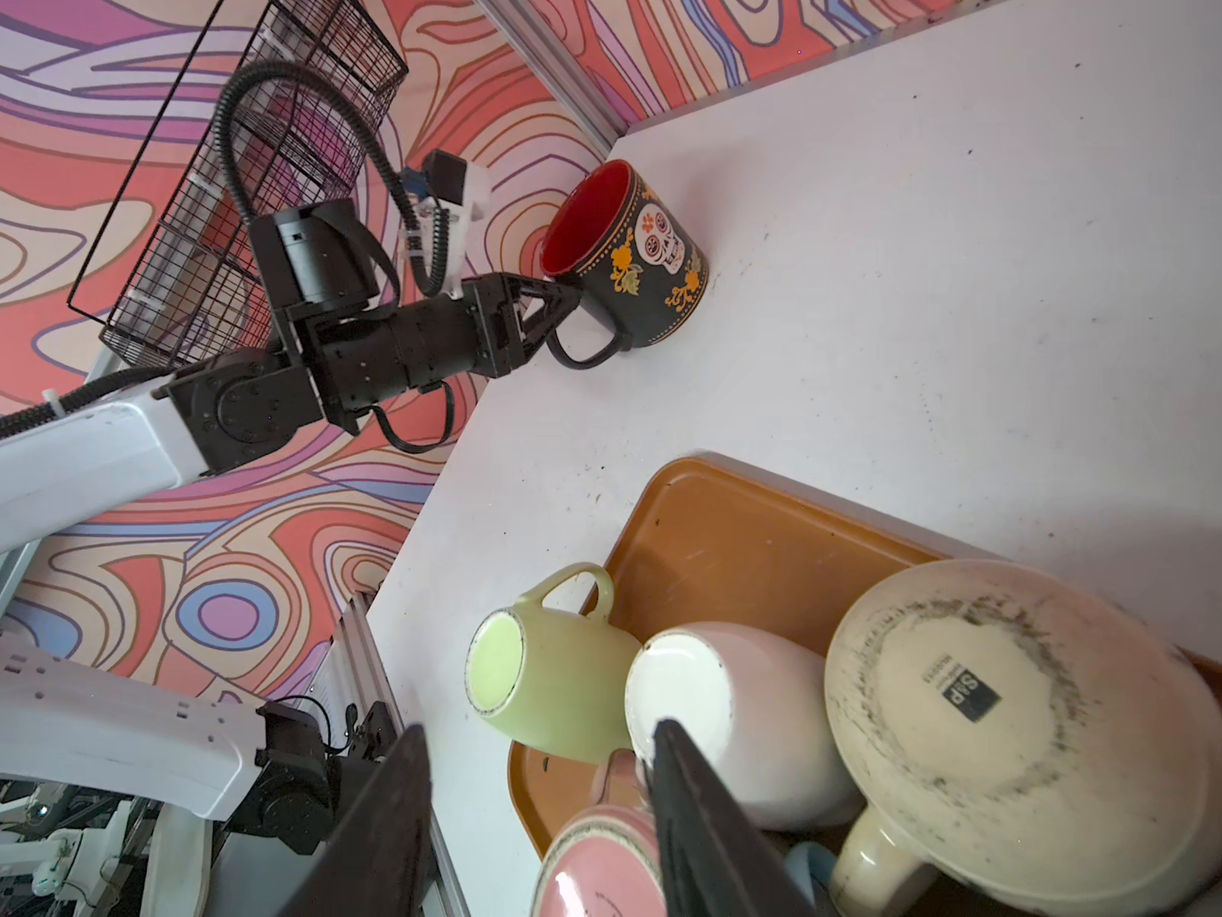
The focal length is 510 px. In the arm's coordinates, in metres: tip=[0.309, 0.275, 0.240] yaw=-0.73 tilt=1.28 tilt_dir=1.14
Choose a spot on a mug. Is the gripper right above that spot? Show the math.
Mug: at (548, 660)
Where the gripper would land: (859, 836)
Error right in the picture ≈ -0.133 m
Error up in the picture ≈ 0.085 m
Picture right, in the arm's axes = (cos(yaw), sin(yaw)) = (cos(-0.73), sin(-0.73)) = (0.745, -0.667)
Picture up, in the arm's axes = (-sin(yaw), cos(yaw)) = (0.667, 0.745)
Move = error right × picture right + error up × picture up = -0.133 × (0.745, -0.667) + 0.085 × (0.667, 0.745) = (-0.042, 0.152) m
Goal = tip + move = (0.309, 0.275) + (-0.042, 0.152) = (0.267, 0.427) m
Length of the move = √((-0.042)² + 0.152²) = 0.158 m
Lined up (within 0.02 m)? 0.158 ≥ 0.02, so no
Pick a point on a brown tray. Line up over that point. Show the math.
Brown tray: at (711, 549)
Where the gripper would land: (859, 836)
Error right in the picture ≈ -0.054 m
Error up in the picture ≈ 0.157 m
Picture right, in the arm's axes = (cos(yaw), sin(yaw)) = (cos(-0.73), sin(-0.73)) = (0.745, -0.667)
Picture up, in the arm's axes = (-sin(yaw), cos(yaw)) = (0.667, 0.745)
Move = error right × picture right + error up × picture up = -0.054 × (0.745, -0.667) + 0.157 × (0.667, 0.745) = (0.064, 0.153) m
Goal = tip + move = (0.309, 0.275) + (0.064, 0.153) = (0.373, 0.428) m
Length of the move = √(0.064² + 0.153²) = 0.166 m
Lined up before the move (within 0.02 m)? 0.166 ≥ 0.02, so no
